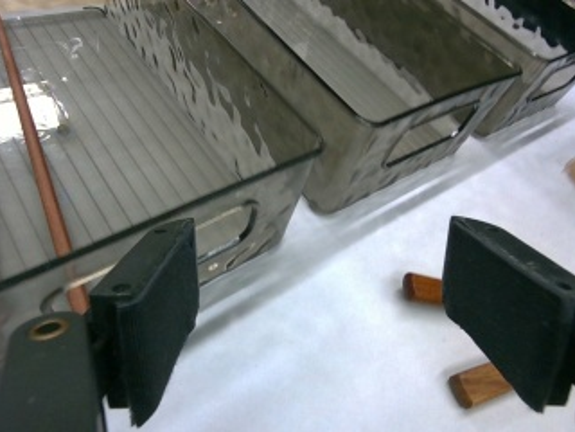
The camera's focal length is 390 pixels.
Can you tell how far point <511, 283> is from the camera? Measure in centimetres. Approximately 7.7 cm
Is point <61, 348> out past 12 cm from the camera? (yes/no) No
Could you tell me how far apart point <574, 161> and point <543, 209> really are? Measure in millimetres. Approximately 73 mm
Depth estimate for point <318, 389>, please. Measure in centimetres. Approximately 18.1 cm
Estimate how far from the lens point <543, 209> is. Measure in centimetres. Approximately 29.8 cm
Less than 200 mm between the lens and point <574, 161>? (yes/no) No
